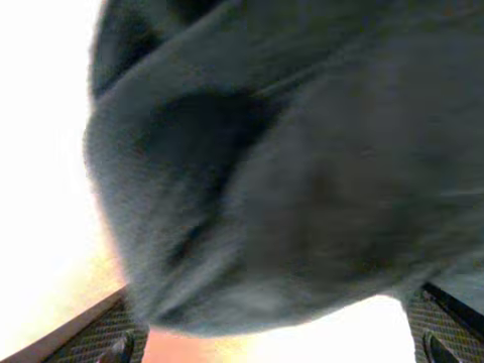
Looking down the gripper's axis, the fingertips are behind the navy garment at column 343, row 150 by 1.1 centimeters.
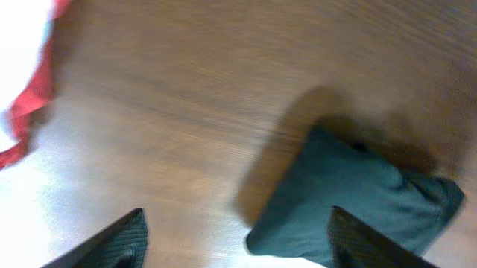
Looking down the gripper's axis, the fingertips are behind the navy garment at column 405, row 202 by 16.0 centimeters.
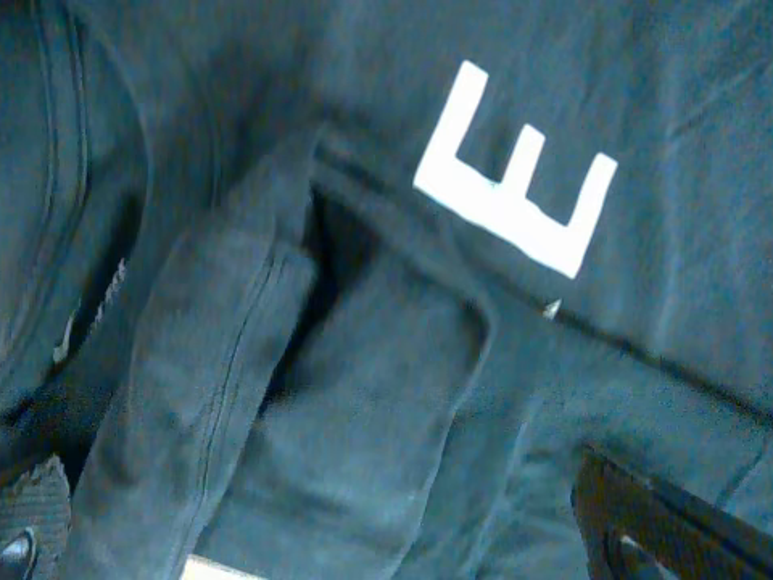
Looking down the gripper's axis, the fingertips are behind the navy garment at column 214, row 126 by 10.5 centimeters.
